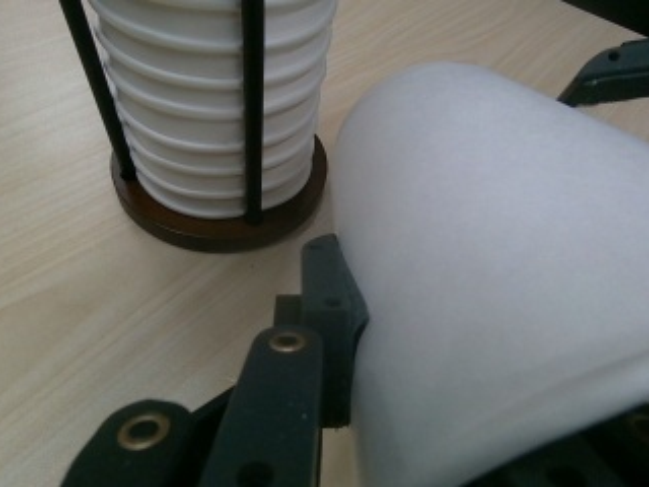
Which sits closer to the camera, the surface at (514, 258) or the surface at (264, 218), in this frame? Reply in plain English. It looks like the surface at (514, 258) is nearer.
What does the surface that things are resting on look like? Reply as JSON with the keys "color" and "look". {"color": "light beige", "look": "wood grain"}
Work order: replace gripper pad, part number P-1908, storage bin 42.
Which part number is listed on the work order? The part number listed is P-1908.
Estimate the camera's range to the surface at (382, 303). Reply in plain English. Looks like 8.1 centimetres.
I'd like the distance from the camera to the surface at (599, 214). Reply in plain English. The surface at (599, 214) sits about 6.3 centimetres away.
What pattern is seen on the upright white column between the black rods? Horizontal ridges or rings
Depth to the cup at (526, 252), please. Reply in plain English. Maybe 6.4 centimetres.
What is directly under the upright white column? A round, dark brown base
